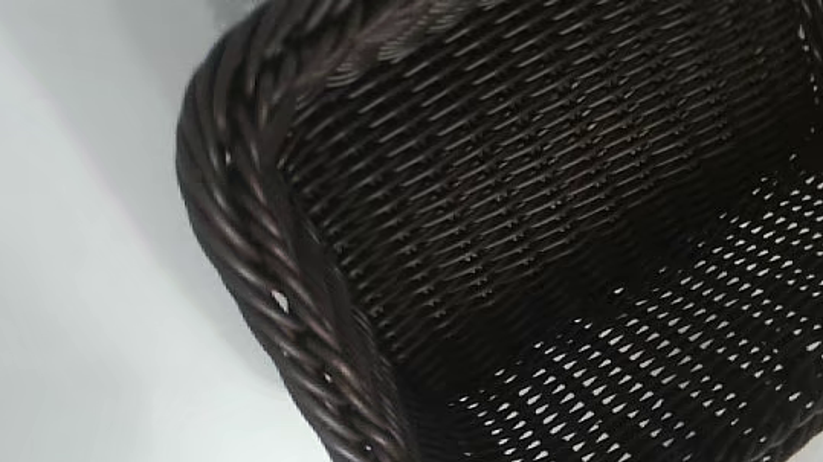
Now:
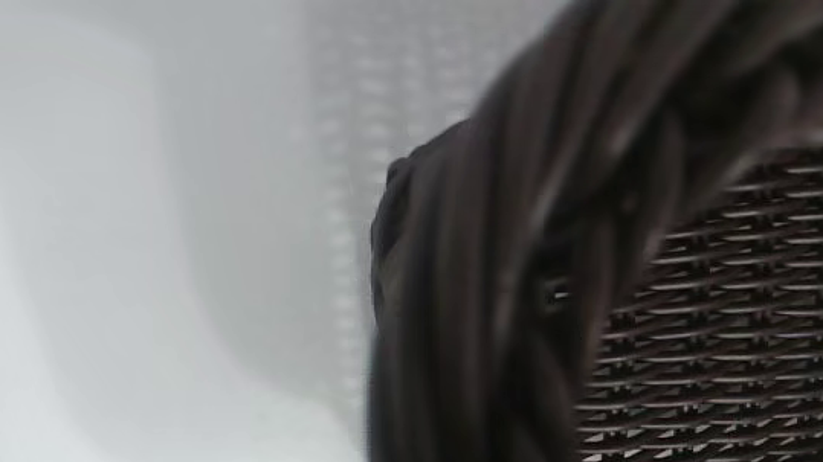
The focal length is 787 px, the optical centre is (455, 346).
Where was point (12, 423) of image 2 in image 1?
[151, 271]
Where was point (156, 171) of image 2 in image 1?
hidden
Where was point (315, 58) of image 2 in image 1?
out of view
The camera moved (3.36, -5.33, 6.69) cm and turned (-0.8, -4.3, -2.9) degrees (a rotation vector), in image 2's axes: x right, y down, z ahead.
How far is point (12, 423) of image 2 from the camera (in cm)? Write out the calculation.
In image 1: (151, 271)
Lens distortion: small
With the camera's turn undone = (151, 271) rotated by (0.8, 4.3, 2.9) degrees = (221, 248)
Shift in x = 221 - 12 = 209 px
Pixels from centre = 221 - 455 = -234 px
Depth = (focal length * move right - pixels from centre * move ahead) / shift = (787 * 3.36 - (-234) * 6.69) / 209 = (2644.32 - (-1565.46)) / 209 = 4209.78 / 209 = 20.1 cm
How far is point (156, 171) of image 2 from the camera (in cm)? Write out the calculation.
In image 1: hidden, so can't triangulate
Depth: about 20.0 cm
